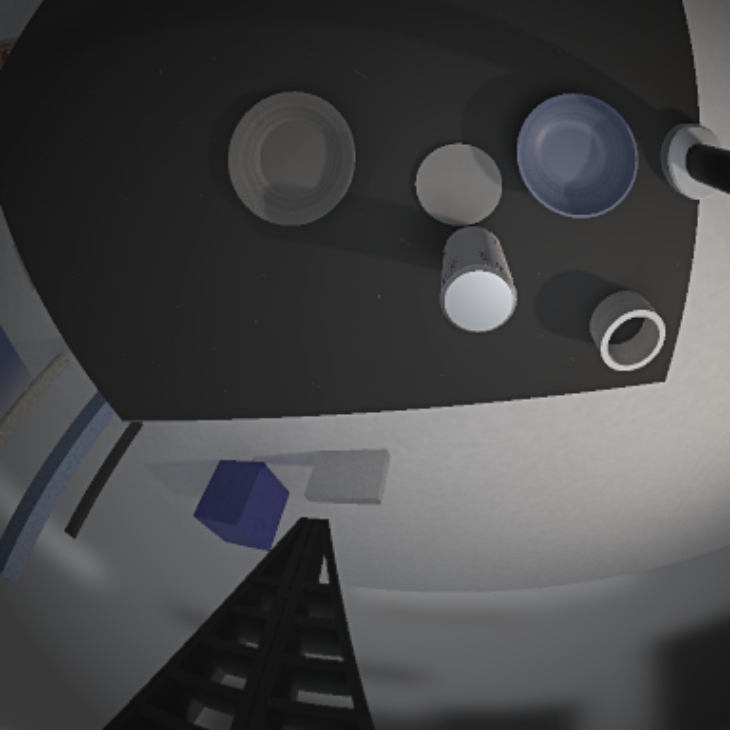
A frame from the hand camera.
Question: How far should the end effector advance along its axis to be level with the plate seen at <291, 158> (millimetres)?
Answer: It's 305 mm.

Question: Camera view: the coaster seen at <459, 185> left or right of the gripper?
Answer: Going by the photo, right.

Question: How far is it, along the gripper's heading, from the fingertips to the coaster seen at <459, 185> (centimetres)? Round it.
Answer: 30 cm ahead.

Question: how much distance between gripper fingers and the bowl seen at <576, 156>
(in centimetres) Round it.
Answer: Around 39 cm, I'd say.

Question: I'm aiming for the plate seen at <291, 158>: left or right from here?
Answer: My answer: left.

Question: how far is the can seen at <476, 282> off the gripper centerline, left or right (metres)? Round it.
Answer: 0.08 m right to line up with the can seen at <476, 282>.

